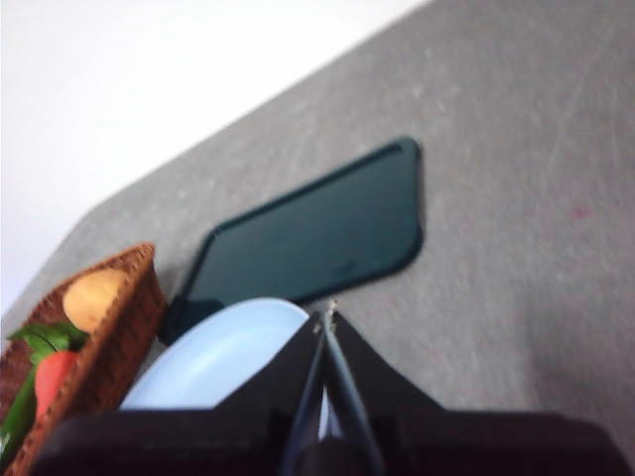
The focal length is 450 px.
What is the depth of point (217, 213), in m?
0.564
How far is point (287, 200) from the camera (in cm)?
46.0
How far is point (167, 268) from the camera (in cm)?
53.6
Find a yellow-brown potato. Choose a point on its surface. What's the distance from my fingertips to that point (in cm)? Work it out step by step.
Where the fingertips would meet: at (329, 344), depth ~ 12.3 cm
Yellow-brown potato: at (89, 297), depth ~ 42.2 cm
Forward = object depth - fingertip depth = 42.2 - 12.3 = 29.9 cm
Right of the fingertips ~ -22.2 cm
Down from the fingertips ~ 2.7 cm
Total distance = sqrt(forward**2 + right**2 + down**2) = sqrt(29.9**2 + (-22.2)**2 + 2.7**2) = 37.3 cm
